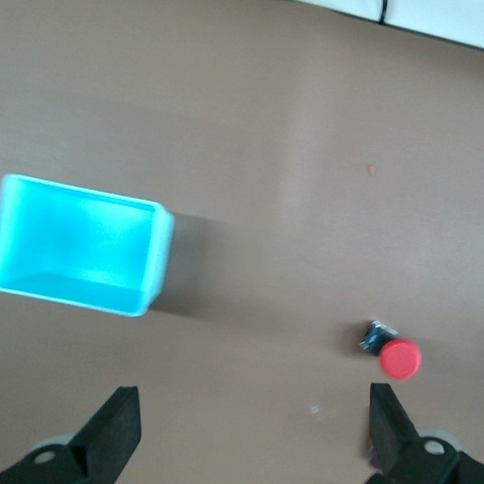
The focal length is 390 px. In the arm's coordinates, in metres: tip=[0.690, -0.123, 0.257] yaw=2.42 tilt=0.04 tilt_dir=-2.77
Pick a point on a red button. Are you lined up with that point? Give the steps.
Red button: at (400, 355)
Going straight down, the gripper lands at: (268, 290)
Gap right in the image ≈ 0.123 m
Gap up in the image ≈ -0.050 m
Image right, in the arm's axes = (cos(yaw), sin(yaw)) = (cos(2.42), sin(2.42)) = (-0.751, 0.661)
Image up, in the arm's axes = (-sin(yaw), cos(yaw)) = (-0.661, -0.751)
Move = gap right * image right + gap up * image up = 0.123 * (-0.751, 0.661) + (-0.050) * (-0.661, -0.751) = (-0.059, 0.119) m
New position = tip + move = (0.690, -0.123) + (-0.059, 0.119) = (0.631, -0.004) m
Distance to move = sqrt((-0.059)^2 + 0.119^2) = 0.133 m
Lined up (within 0.02 m)? 0.133 >= 0.02, so no
